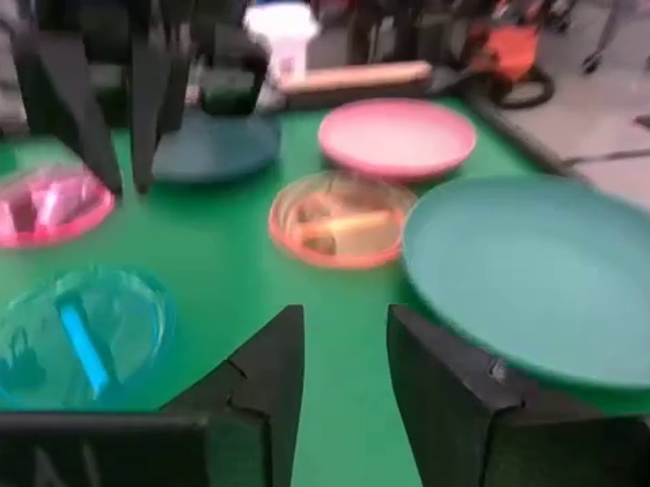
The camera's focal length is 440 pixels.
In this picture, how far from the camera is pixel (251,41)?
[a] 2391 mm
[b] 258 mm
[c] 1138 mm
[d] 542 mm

b

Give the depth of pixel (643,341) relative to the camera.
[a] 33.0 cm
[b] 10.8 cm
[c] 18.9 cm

a

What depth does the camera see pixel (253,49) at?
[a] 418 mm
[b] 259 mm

b

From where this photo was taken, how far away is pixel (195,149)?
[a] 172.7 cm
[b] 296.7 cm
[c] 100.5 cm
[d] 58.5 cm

d

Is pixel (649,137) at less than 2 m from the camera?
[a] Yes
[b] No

b

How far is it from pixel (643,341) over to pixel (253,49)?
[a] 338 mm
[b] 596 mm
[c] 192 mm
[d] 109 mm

a

